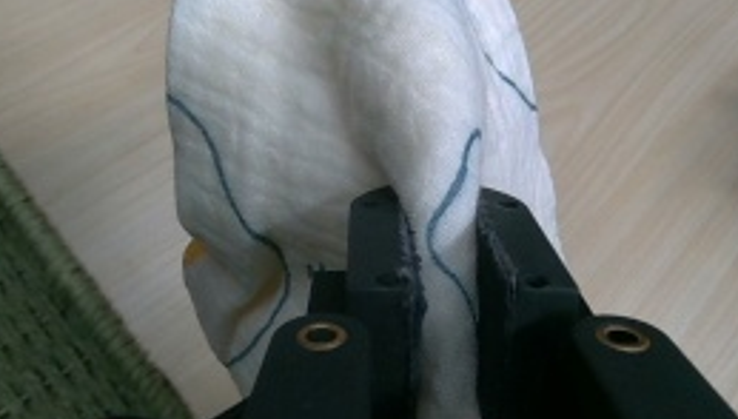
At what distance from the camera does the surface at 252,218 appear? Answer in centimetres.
11.5 centimetres or so.

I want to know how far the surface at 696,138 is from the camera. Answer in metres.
It's roughly 0.404 metres from the lens.

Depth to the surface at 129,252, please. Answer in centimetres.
I'd estimate 28.8 centimetres.

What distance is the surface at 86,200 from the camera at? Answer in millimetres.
It's roughly 294 millimetres from the lens.

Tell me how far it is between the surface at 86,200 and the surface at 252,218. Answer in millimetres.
Around 210 millimetres, point to point.

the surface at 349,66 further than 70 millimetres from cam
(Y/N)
Y

